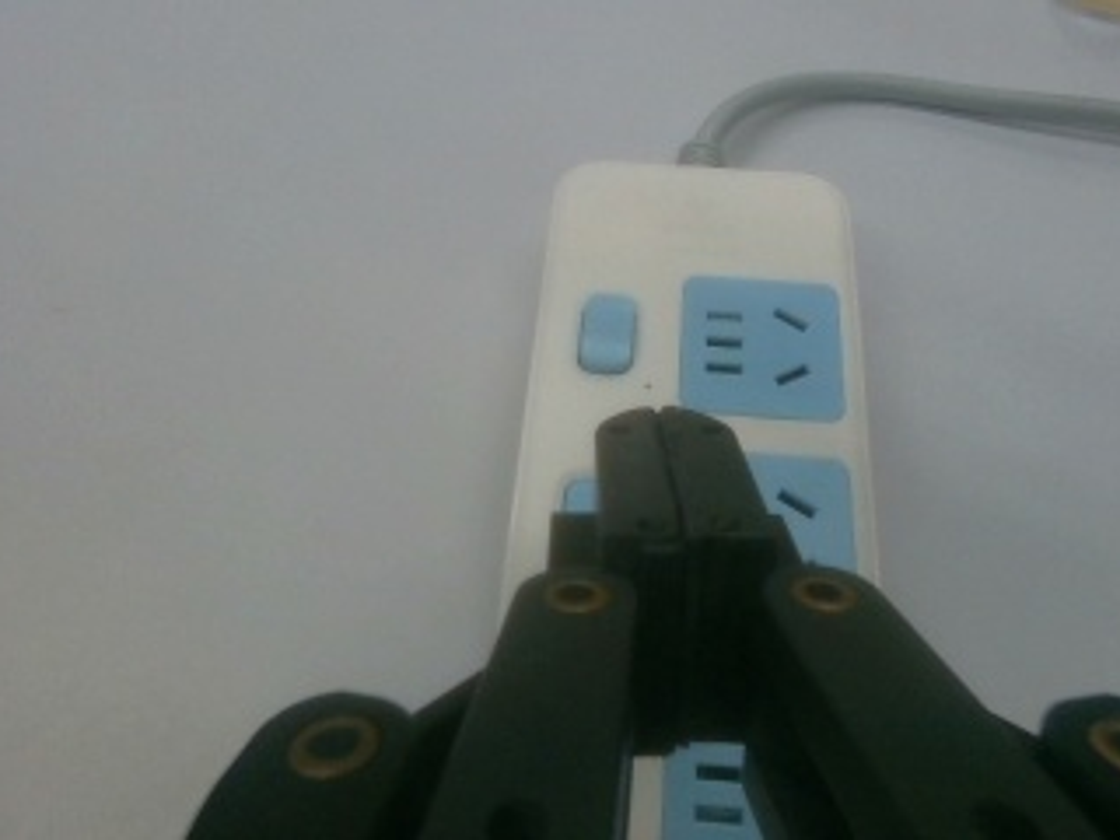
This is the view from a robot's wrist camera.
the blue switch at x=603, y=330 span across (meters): 0.012
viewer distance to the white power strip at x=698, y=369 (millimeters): 163
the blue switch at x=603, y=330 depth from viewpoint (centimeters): 16.6
